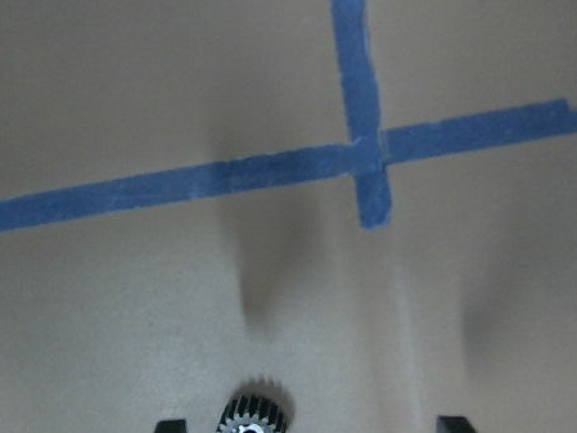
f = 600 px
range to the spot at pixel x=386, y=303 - 18.2 centimetres
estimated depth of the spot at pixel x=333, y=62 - 16.9 centimetres
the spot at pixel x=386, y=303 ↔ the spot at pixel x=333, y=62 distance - 7.3 centimetres
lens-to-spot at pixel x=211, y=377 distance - 19.2 centimetres
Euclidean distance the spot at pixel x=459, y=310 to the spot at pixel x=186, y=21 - 11.6 centimetres
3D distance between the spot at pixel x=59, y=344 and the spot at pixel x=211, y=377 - 5.1 centimetres
